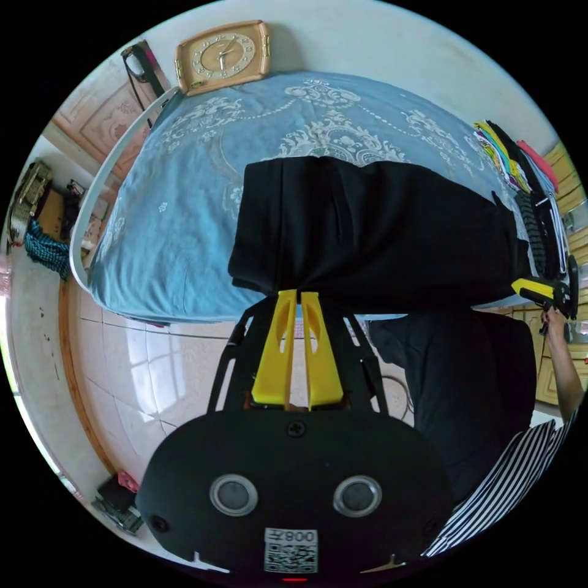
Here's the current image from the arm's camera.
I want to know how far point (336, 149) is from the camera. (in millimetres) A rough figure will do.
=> 232 millimetres
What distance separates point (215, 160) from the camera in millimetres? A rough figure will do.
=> 238 millimetres
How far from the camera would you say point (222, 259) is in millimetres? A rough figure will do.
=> 215 millimetres
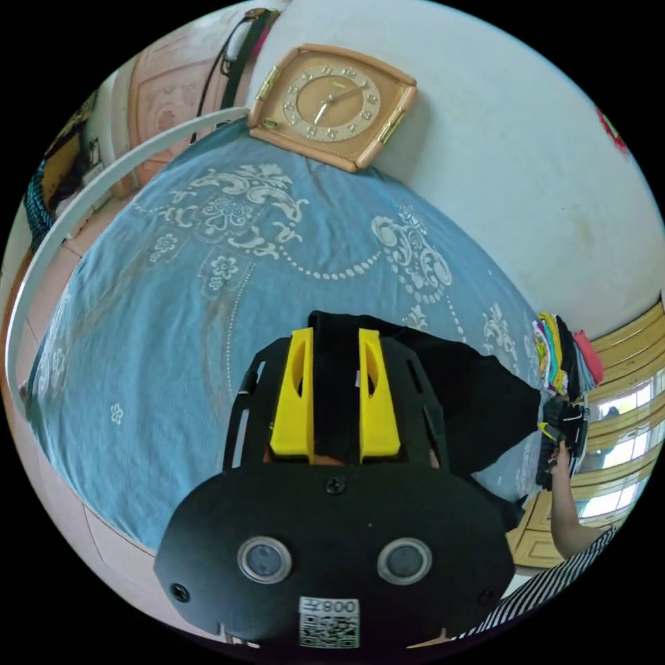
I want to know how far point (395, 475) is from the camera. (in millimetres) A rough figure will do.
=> 49 millimetres
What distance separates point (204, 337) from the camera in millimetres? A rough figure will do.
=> 177 millimetres
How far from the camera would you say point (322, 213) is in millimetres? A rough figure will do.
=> 292 millimetres
